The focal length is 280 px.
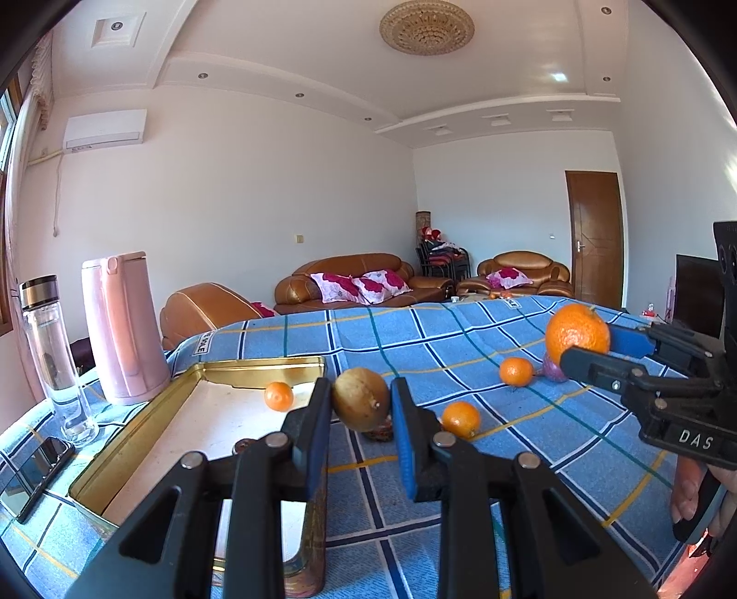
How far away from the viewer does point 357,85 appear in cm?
240.9

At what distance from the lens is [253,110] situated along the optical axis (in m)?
2.243

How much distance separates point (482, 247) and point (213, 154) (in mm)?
3817

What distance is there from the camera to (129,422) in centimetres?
19.1

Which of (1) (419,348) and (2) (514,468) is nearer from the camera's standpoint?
(2) (514,468)

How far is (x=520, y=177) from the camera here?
3365mm

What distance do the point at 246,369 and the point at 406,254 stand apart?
4.244 m

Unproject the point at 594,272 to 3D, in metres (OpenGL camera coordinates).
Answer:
(3.394, 0.624, -2.997)

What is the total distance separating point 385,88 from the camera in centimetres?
252.0

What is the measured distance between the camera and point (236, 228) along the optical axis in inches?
94.52

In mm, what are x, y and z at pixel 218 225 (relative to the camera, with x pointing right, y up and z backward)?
(-1304, 823, -2263)

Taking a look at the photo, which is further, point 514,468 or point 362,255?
point 362,255

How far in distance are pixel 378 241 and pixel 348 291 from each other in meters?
1.580

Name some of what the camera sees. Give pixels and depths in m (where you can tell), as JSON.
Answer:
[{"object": "glass bottle", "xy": [50, 355]}, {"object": "gold tin", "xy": [203, 372], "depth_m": 0.353}, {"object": "phone", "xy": [36, 465]}, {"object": "pink kettle", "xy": [121, 327], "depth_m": 0.262}, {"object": "round yellow-brown fruit", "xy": [360, 397], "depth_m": 0.107}, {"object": "small tangerine", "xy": [278, 395], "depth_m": 0.299}]

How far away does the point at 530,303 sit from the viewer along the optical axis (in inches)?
21.36

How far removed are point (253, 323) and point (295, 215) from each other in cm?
267.6

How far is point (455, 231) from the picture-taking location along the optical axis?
13.888 feet

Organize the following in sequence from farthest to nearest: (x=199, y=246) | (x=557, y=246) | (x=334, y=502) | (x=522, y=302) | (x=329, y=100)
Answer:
1. (x=557, y=246)
2. (x=329, y=100)
3. (x=199, y=246)
4. (x=522, y=302)
5. (x=334, y=502)
